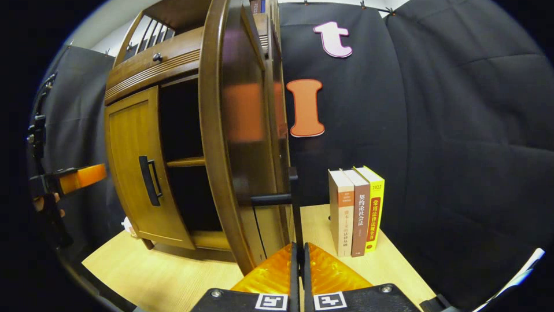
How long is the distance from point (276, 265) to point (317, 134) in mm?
857

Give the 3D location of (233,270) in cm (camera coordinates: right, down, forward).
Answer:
(-14.6, 39.9, 46.4)

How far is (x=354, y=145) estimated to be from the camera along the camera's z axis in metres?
0.91

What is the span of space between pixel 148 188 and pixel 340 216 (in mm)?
521

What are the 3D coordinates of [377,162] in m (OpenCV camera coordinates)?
(0.547, 0.039, 0.905)

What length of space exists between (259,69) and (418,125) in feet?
3.06

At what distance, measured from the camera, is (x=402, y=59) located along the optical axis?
2.580 feet

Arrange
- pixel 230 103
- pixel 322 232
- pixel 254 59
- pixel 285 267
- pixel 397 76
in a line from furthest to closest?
1. pixel 397 76
2. pixel 322 232
3. pixel 254 59
4. pixel 230 103
5. pixel 285 267

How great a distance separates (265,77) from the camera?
35.3 centimetres

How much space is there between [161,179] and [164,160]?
0.06m

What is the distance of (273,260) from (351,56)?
1096mm

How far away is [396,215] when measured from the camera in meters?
0.93

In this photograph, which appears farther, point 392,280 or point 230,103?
point 392,280

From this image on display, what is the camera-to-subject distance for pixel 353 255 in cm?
47.1

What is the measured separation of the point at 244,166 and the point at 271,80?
0.25 m

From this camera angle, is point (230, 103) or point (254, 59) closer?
point (230, 103)

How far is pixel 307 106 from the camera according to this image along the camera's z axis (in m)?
0.88

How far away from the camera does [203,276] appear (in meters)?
0.42

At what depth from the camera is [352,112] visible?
88.0 centimetres

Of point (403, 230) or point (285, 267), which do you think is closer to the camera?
point (285, 267)

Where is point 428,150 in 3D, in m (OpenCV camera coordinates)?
(0.780, -0.034, 0.720)

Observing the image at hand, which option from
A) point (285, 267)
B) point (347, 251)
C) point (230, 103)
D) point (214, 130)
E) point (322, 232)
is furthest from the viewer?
point (322, 232)

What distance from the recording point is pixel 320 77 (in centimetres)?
86.0
